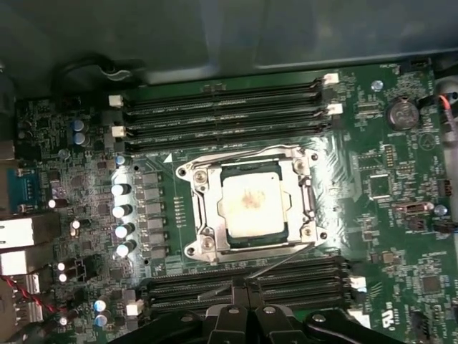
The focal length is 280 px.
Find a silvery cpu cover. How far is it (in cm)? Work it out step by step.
Position in the image: (213, 208)
Opposite edges: (193, 211), (313, 195)
Span in the image = sqrt((313 - 193)^2 + (211 - 195)^2) = 121 px
Real span: about 8.4 cm
Distance from the camera = focal length * real span / span in the image = 280 * 8.4 / 121 = 19.4 cm
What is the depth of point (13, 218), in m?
0.172
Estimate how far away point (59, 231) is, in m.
0.196
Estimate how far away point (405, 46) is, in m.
0.186
